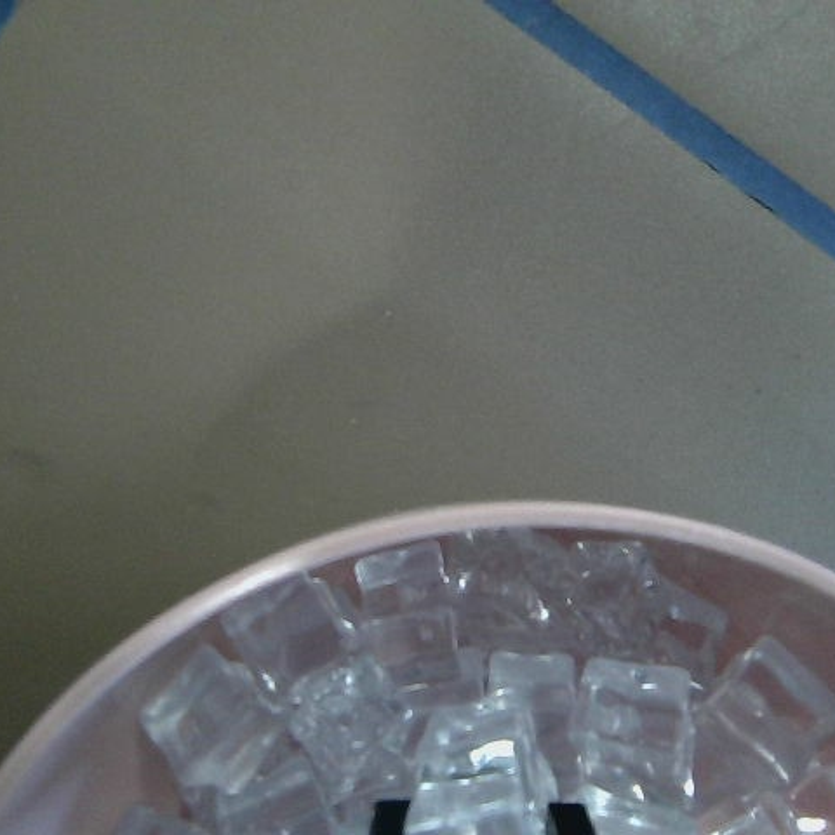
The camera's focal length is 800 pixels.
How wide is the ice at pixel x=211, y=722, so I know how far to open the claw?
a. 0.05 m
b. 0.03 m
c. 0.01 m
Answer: b
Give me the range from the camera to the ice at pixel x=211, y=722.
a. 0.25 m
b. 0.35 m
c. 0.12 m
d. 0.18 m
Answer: d
